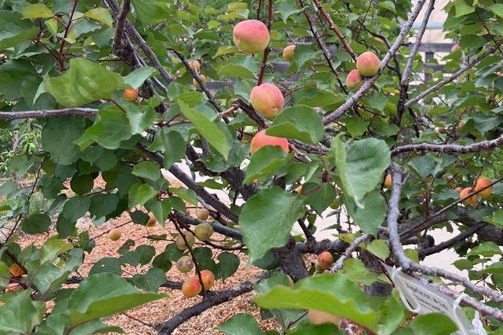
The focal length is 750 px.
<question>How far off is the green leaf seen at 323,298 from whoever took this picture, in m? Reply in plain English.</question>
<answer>0.44 m from the camera.</answer>
